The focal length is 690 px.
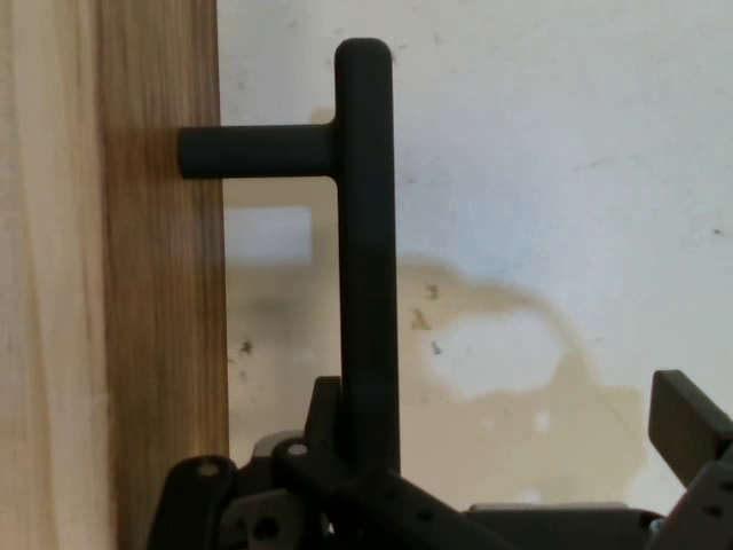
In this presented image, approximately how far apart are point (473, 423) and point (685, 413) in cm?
10.3

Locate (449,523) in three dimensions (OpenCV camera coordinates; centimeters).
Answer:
(1.2, 3.5, 9.9)

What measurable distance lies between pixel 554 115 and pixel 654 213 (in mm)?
49

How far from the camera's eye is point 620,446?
247 mm

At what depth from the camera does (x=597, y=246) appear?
0.808 feet

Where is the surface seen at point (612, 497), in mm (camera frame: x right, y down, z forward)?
(87, 79, 247)

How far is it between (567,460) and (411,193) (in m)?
0.11

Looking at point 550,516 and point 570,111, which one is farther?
point 570,111

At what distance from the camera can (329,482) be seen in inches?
4.62

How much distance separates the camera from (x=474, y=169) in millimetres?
246

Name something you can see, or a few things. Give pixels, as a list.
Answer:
- handle (368, 229)

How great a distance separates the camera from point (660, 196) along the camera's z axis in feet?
0.81

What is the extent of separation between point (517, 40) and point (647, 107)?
0.169 ft

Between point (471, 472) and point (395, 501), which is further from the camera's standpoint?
point (471, 472)

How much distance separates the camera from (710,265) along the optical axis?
0.25m

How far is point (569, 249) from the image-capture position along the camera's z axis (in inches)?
9.70

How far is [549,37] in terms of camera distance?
0.24 metres

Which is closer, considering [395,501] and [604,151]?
[395,501]
